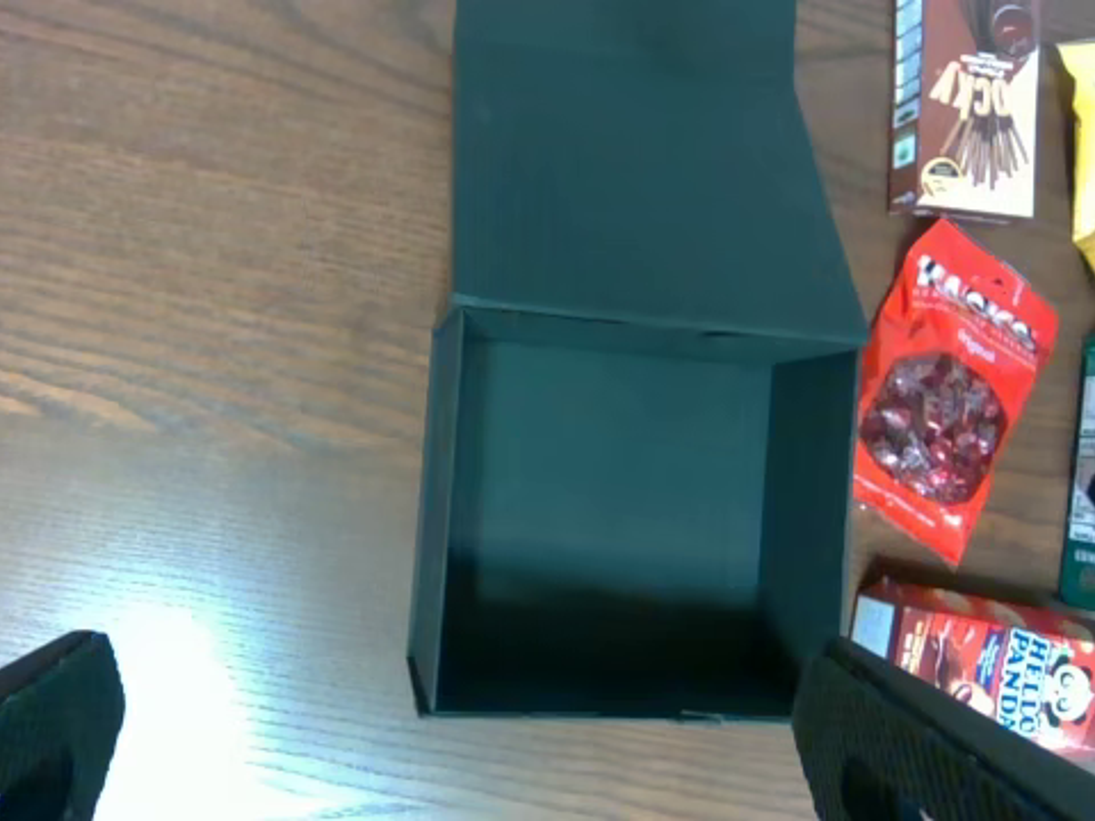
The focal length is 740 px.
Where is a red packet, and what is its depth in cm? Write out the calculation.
Position in the image: (956, 354)
Edge pixels: (885, 516), (996, 259)
Span in the image = sqrt((996 - 885)**2 + (516 - 259)**2) = 280 px
Real span ~ 16.4 cm
Distance from the camera = focal length * real span / span in the image = 740 * 16.4 / 280 = 43.3 cm
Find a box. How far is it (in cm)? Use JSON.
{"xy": [646, 340], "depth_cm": 37.4}
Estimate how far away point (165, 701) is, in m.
0.383
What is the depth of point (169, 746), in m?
0.383
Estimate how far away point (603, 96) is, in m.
0.405
